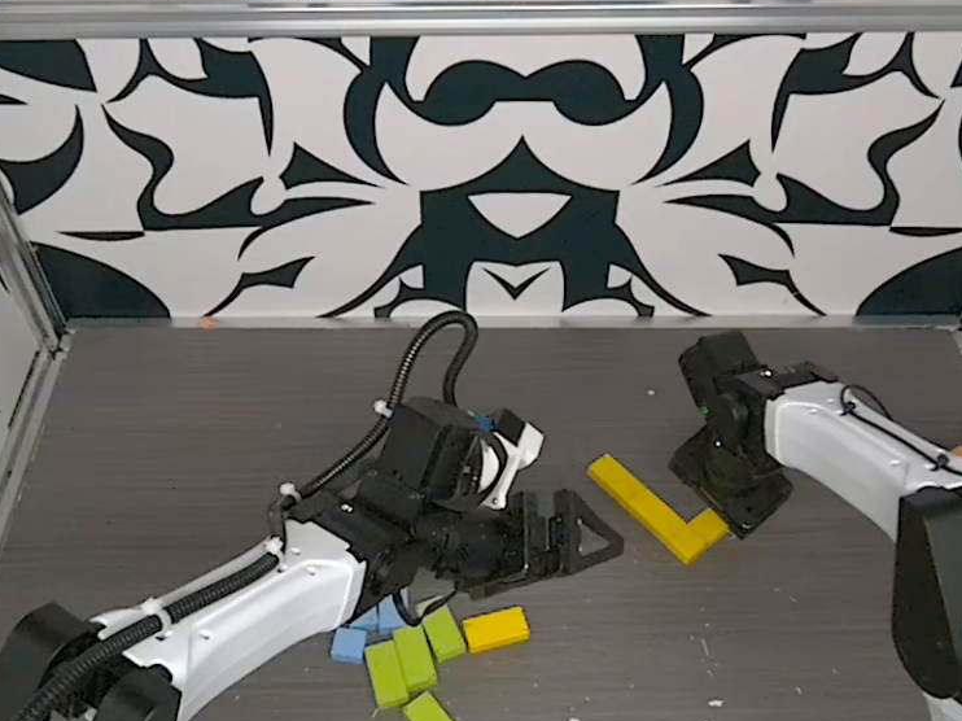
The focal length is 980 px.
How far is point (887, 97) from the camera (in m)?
1.034
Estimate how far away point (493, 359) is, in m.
1.218
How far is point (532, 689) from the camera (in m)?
0.932
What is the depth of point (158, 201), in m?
1.132
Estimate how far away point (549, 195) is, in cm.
112.8
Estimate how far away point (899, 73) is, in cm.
101.6
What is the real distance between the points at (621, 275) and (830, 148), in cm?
27.8
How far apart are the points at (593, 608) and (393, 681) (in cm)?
21.3
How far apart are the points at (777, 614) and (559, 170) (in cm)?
53.5
